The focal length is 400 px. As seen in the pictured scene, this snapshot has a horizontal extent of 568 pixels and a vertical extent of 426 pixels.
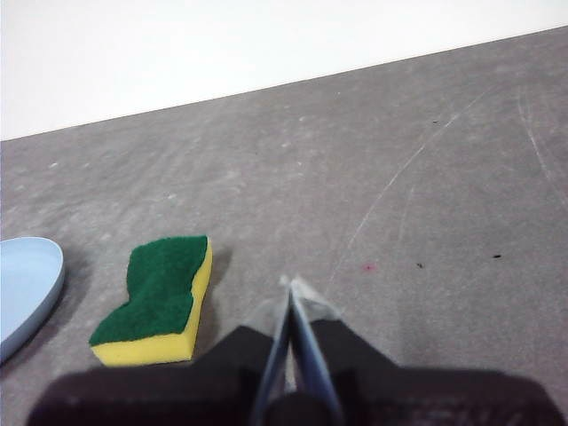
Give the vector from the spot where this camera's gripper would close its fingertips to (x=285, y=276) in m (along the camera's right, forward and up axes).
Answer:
(-0.004, 0.183, -0.025)

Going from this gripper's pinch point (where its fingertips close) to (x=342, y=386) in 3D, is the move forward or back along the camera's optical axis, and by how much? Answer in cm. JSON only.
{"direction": "back", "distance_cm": 6.7}

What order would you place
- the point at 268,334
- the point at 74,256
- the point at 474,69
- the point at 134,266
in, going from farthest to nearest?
the point at 474,69, the point at 74,256, the point at 134,266, the point at 268,334

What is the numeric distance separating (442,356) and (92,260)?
13.10 inches

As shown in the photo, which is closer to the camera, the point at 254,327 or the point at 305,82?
the point at 254,327

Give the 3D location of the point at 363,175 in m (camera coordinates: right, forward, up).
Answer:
(0.075, 0.416, 0.038)

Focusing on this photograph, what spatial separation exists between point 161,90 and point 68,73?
18.2 cm

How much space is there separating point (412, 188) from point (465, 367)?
0.19 meters

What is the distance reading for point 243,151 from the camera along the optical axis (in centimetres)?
53.8

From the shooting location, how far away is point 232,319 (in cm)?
29.1

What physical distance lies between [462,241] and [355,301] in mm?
96

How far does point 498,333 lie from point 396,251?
94mm

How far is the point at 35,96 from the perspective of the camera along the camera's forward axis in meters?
0.82

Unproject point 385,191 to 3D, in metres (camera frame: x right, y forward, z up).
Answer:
(0.090, 0.381, 0.020)

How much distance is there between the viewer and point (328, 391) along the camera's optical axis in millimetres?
76

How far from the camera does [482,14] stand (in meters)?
0.66

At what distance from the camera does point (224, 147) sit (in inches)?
22.24

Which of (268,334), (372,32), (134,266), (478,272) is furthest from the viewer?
(372,32)

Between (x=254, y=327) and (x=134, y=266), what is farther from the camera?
(x=134, y=266)

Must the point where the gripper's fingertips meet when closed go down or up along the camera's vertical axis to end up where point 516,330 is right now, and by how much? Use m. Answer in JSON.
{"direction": "down", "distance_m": 0.043}

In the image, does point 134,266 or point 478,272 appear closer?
point 478,272

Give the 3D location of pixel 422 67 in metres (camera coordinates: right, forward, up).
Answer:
(0.212, 0.652, 0.234)

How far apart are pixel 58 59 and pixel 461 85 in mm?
725

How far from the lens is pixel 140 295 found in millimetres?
277

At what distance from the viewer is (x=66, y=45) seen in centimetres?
75.6

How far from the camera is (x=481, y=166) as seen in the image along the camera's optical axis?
14.88 inches

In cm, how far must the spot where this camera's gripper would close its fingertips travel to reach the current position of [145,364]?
16.5
